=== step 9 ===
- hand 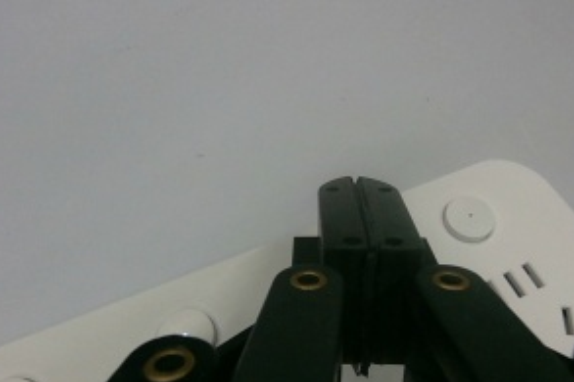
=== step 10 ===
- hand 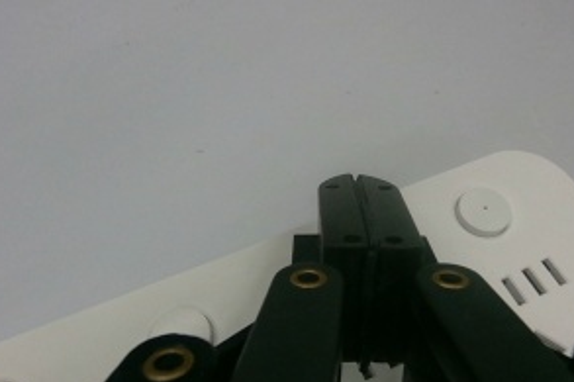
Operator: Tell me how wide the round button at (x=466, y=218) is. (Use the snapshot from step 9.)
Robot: Best guess: 15 mm.
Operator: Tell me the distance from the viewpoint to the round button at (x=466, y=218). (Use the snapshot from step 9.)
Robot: About 124 mm.
